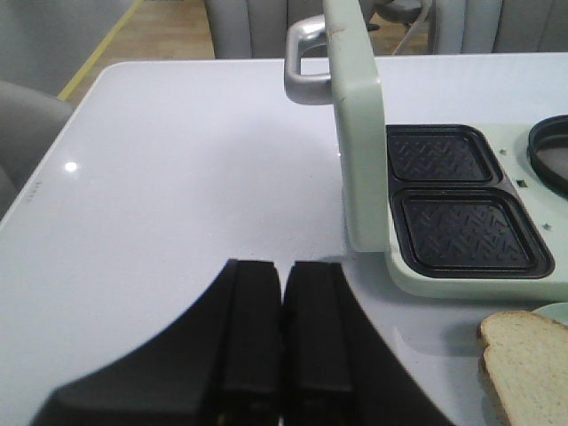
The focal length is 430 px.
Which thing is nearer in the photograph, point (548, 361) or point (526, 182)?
point (548, 361)

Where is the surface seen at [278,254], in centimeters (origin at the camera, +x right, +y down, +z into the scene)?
(-0.7, 6.9, 49.0)

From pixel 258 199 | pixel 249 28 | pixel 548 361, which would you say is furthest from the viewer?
pixel 249 28

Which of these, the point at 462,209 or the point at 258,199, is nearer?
the point at 462,209

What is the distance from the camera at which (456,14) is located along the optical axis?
1.208 meters

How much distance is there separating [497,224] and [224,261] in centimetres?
29.0

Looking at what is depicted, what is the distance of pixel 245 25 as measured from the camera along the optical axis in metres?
1.354

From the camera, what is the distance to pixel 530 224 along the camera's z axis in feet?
1.434

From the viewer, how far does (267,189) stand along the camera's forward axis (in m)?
0.574

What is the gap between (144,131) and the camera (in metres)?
0.685

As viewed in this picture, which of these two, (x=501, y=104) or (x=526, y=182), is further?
(x=501, y=104)

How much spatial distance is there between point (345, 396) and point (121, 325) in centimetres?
40.8

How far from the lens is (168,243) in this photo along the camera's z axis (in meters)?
0.507

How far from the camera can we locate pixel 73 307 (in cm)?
44.6

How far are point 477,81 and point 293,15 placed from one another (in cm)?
76.5

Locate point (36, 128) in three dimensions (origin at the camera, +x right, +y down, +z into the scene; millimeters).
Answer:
(-399, -105, 707)

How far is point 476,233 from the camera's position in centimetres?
43.7

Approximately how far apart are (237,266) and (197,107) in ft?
2.164

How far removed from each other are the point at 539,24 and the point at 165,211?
1.227 meters

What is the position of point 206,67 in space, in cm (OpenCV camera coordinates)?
(-15.3, -24.4, 85.1)

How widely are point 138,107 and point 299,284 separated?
0.707 metres

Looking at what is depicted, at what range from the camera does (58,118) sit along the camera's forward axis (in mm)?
726

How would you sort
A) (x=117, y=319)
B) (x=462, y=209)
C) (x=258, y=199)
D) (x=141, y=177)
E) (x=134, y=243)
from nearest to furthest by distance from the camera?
(x=117, y=319), (x=462, y=209), (x=134, y=243), (x=258, y=199), (x=141, y=177)
